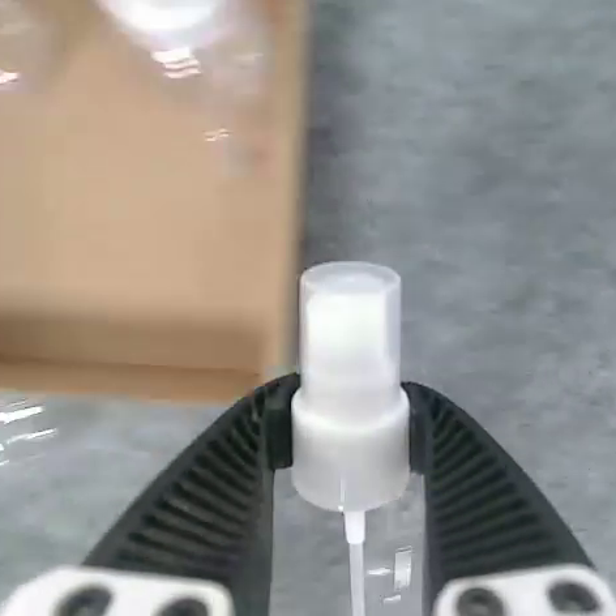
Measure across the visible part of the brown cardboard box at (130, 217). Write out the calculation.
True span ≈ 13.8 cm
Opposite edges: (127, 393), (134, 50)
Span in the image = √((134 - 127)² + (393 - 50)²) = 343 px
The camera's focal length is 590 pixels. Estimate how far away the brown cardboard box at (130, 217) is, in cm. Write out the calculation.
Depth = focal length × true span / span in the image = 590 × 13.8 / 343 = 23.7 cm
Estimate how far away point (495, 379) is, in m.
0.267
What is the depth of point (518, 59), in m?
0.256
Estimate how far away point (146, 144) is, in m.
0.242
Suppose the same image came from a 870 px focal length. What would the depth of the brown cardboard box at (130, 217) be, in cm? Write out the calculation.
Depth = focal length × true span / span in the image = 870 × 13.8 / 343 = 35.0 cm
